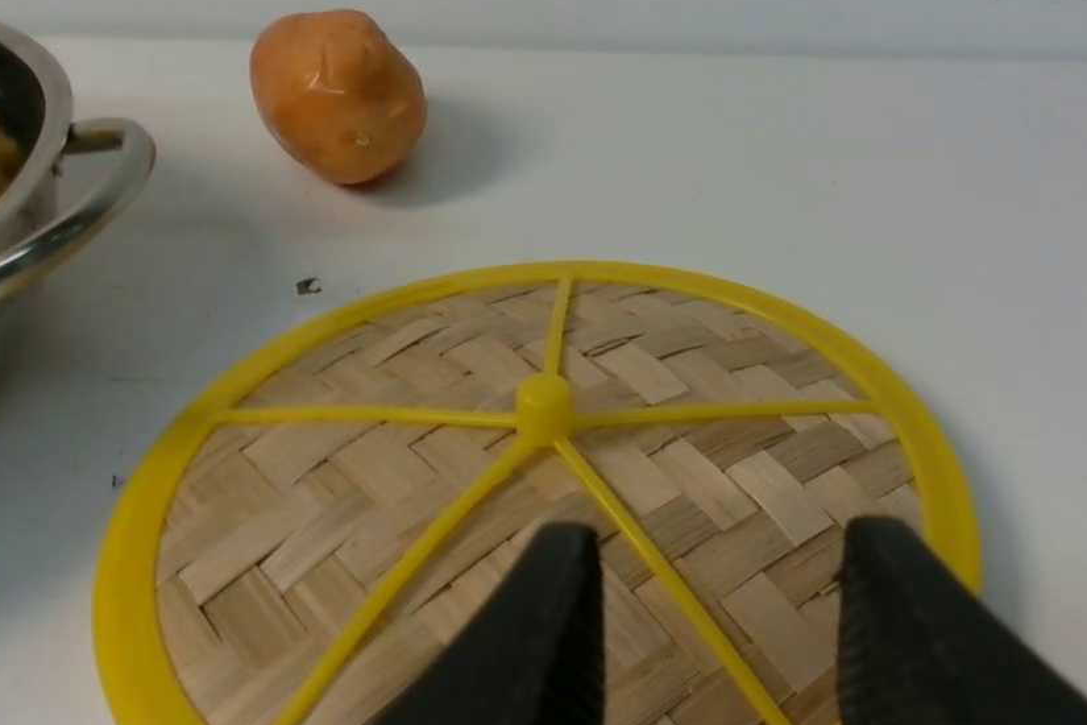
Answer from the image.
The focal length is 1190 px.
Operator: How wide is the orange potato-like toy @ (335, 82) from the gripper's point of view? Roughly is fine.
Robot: 7 centimeters
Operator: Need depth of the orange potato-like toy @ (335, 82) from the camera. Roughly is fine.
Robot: 43 centimeters
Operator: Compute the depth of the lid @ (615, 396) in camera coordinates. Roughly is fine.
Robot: 34 centimeters
